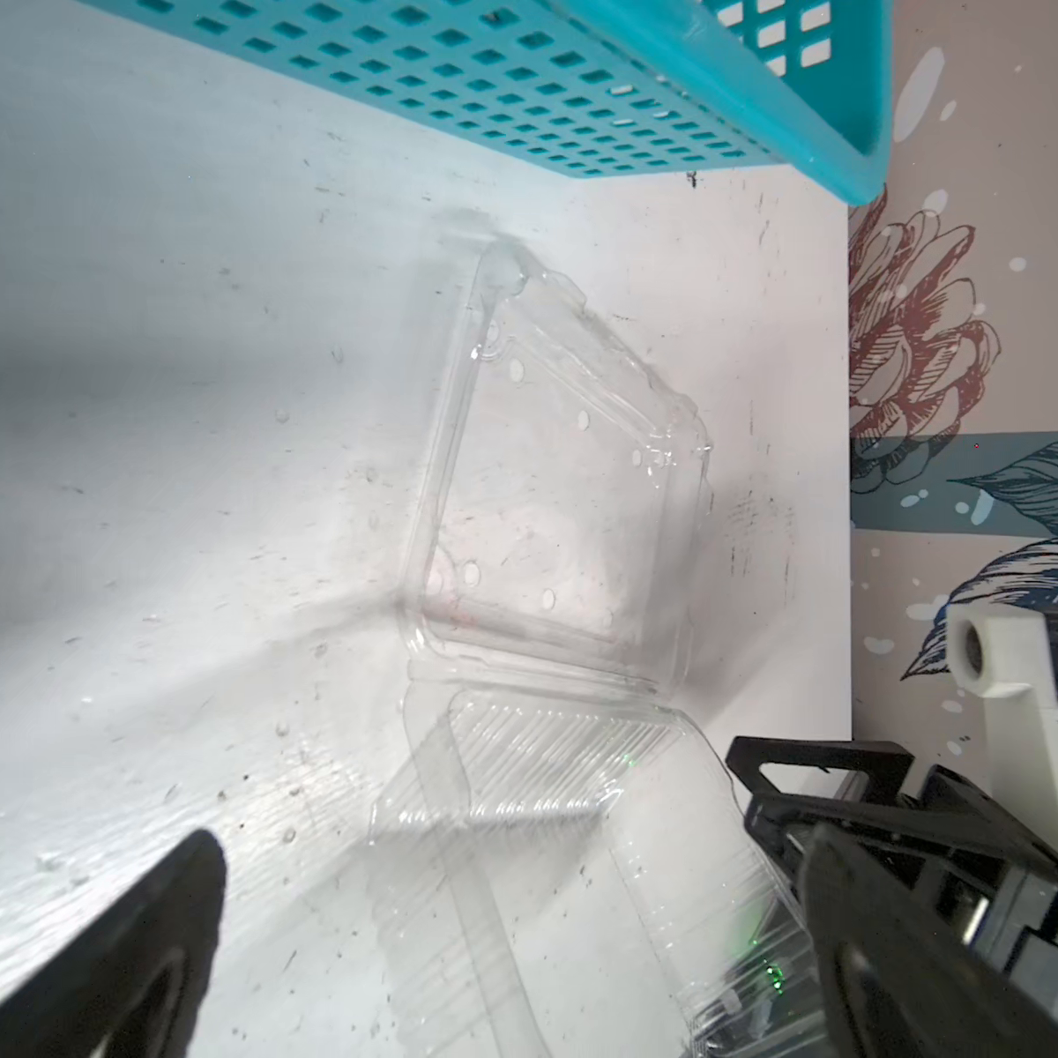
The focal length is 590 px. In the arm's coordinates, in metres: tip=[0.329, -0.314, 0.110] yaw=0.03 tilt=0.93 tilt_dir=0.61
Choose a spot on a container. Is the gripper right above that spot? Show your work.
Container: at (586, 912)
Spot straight below the gripper: (250, 718)
Gap right in the image ≈ 0.153 m
Gap up in the image ≈ -0.122 m
Image right, in the arm's axes = (cos(yaw), sin(yaw)) = (cos(0.03), sin(0.03)) = (1.000, 0.030)
Image up, in the arm's axes = (-sin(yaw), cos(yaw)) = (-0.030, 1.000)
Move = gap right × image right + gap up × image up = 0.153 × (1.000, 0.030) + (-0.122) × (-0.030, 1.000) = (0.157, -0.117) m
New position = tip + move = (0.329, -0.314) + (0.157, -0.117) = (0.486, -0.431) m
Distance to move = √(0.157² + (-0.117)²) = 0.196 m
Lined up (within 0.02 m)? 0.196 ≥ 0.02, so no
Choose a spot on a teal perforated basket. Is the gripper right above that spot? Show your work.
Teal perforated basket: at (592, 85)
Spot straight below the gripper: (250, 718)
Gap right in the image ≈ 0.049 m
Gap up in the image ≈ 0.146 m
Image right, in the arm's axes = (cos(yaw), sin(yaw)) = (cos(0.03), sin(0.03)) = (1.000, 0.030)
Image up, in the arm's axes = (-sin(yaw), cos(yaw)) = (-0.030, 1.000)
Move = gap right × image right + gap up × image up = 0.049 × (1.000, 0.030) + 0.146 × (-0.030, 1.000) = (0.045, 0.147) m
New position = tip + move = (0.329, -0.314) + (0.045, 0.147) = (0.374, -0.167) m
Distance to move = √(0.045² + 0.147²) = 0.154 m
Lined up (within 0.02 m)? 0.154 ≥ 0.02, so no
